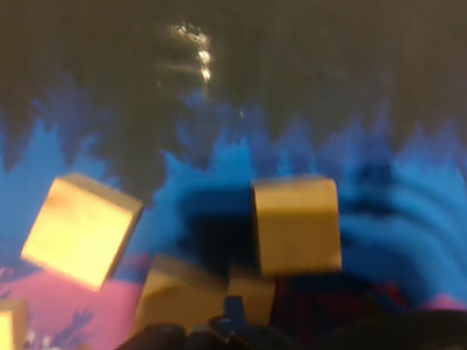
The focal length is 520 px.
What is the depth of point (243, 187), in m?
0.36
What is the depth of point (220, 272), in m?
0.36
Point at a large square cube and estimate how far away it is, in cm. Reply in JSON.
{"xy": [296, 214], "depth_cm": 31.3}
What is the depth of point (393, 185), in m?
0.36
